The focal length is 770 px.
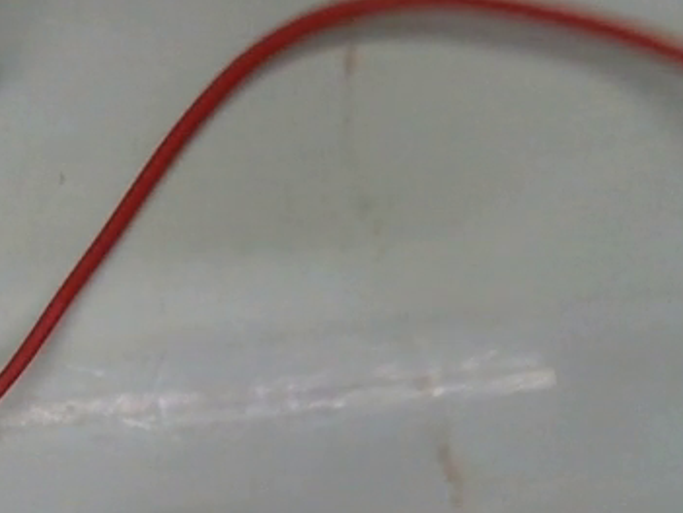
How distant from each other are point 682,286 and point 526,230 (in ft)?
0.09

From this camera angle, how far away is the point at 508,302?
5.25 inches

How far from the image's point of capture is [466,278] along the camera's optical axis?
132 millimetres

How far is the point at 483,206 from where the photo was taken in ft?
0.42

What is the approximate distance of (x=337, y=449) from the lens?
142mm

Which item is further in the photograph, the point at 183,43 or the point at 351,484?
the point at 351,484

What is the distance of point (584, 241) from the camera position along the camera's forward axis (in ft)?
0.43

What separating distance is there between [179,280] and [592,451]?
3.15 inches

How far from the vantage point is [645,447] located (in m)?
0.14

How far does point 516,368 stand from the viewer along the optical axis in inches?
5.38

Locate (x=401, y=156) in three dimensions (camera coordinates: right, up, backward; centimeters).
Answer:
(0.9, 1.6, -12.6)

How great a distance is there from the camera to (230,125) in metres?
0.12

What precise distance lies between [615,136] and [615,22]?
0.02 m

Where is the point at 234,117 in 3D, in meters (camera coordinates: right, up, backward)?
(-0.017, 0.022, -0.124)

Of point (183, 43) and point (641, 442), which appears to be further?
point (641, 442)

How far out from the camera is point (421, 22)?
0.395 ft

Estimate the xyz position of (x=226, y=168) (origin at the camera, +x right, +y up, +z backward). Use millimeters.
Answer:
(-19, 14, -126)

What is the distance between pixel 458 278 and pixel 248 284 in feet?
0.12

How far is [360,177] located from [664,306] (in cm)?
5.5

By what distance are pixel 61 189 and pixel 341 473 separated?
0.239 feet
